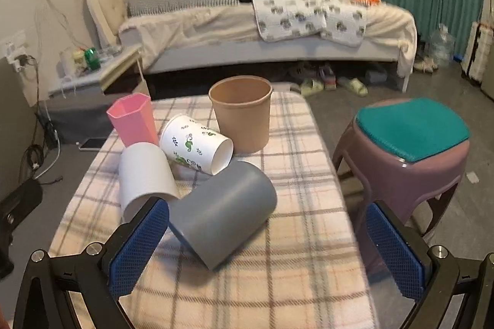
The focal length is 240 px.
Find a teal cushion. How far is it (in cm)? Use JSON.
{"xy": [413, 130], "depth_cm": 43.6}
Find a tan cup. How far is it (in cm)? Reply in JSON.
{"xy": [241, 122], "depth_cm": 30.7}
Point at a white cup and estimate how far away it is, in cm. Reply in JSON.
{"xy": [194, 146], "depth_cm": 28.0}
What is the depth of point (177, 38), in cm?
124.8
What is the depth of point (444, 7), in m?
2.280
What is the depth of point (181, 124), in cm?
29.4
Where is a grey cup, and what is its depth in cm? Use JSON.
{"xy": [224, 209], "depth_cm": 19.6}
